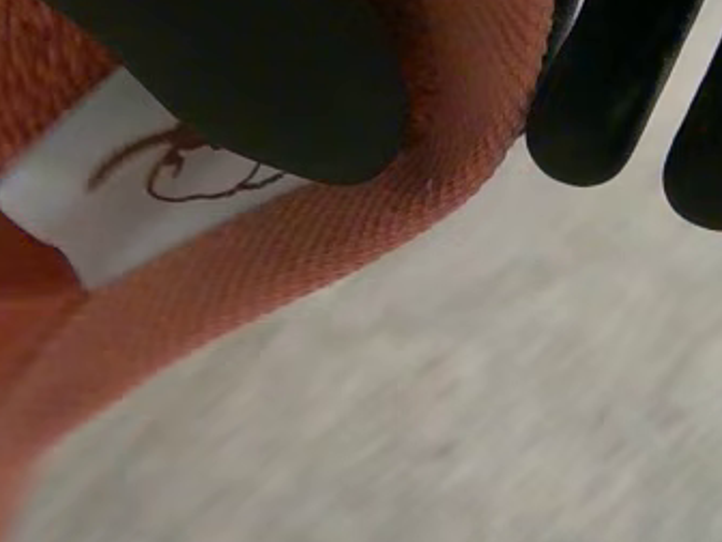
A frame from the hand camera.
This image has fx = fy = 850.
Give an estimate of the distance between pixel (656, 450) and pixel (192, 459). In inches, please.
12.2in
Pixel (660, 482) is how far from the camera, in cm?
55.6cm
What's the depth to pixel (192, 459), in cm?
58.6cm
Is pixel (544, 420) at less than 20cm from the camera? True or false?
False
